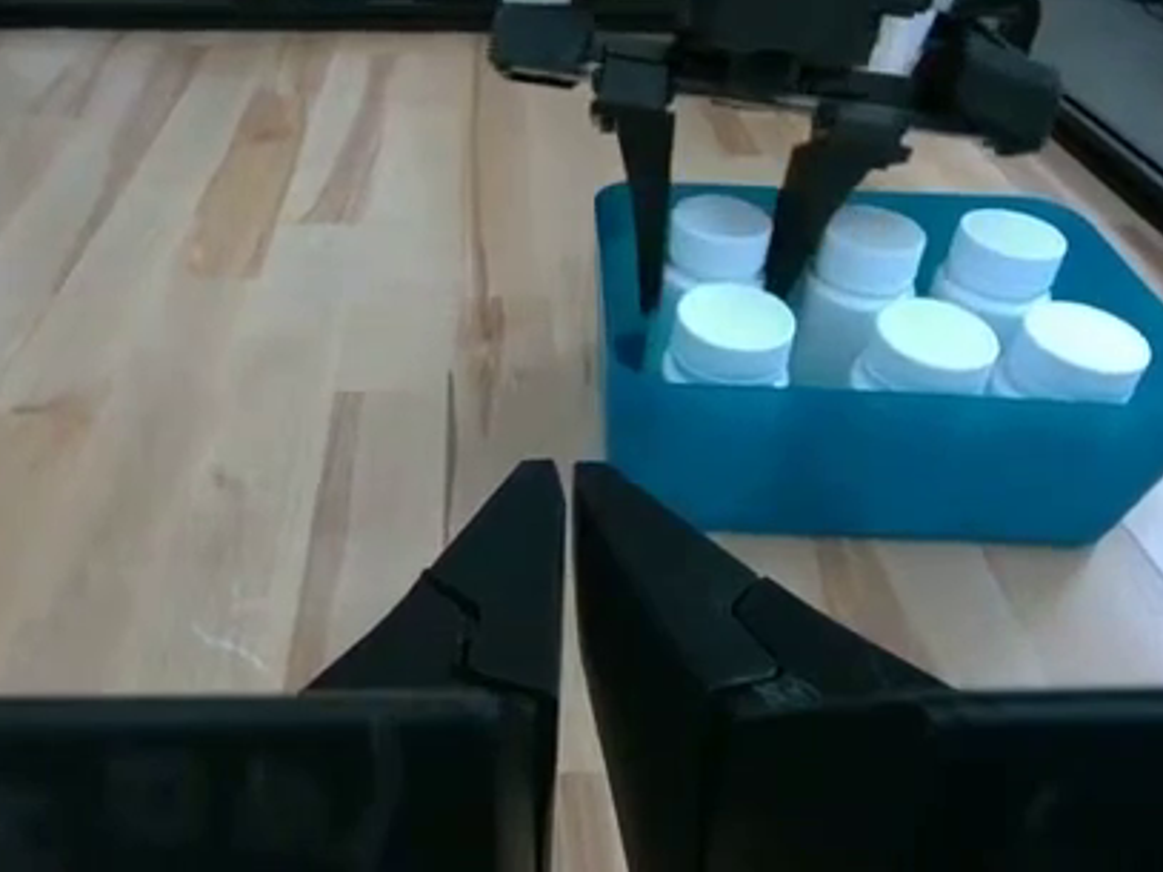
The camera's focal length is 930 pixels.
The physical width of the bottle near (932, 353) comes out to 1.5 inches.
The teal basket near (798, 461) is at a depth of 11.2 inches.
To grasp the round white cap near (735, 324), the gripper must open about 1.4 inches.
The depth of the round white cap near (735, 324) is 11.2 inches.
